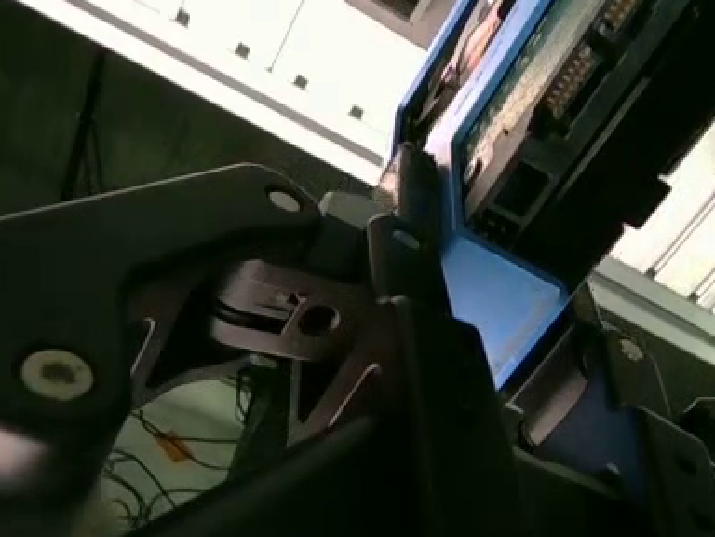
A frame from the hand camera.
- Which is further into the scene, the circuit board at 550,68 or pixel 304,90? Format: JSON
- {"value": "pixel 304,90"}
- How far does the camera sit from pixel 43,222, in millimeters? Format: JSON
- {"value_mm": 87}
- Farther one, pixel 64,73 or pixel 95,461? Format: JSON
- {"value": "pixel 64,73"}
- How far from the camera would you say pixel 151,129 is, in millimeters? Format: JSON
- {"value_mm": 1365}
- How far back from the lens is pixel 561,304, in millimeters? Format: JSON
- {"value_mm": 130}
- Depth to pixel 686,286, please. (Unit: millimeters) Format: JSON
- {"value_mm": 516}
